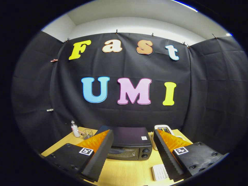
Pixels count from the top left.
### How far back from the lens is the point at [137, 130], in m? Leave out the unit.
0.515

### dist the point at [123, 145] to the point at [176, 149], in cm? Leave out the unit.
39.6

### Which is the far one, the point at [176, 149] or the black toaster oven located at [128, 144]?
black toaster oven located at [128, 144]

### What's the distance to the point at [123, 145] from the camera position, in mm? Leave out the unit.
357

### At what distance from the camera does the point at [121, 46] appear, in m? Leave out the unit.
0.878

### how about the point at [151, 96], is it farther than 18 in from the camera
Yes

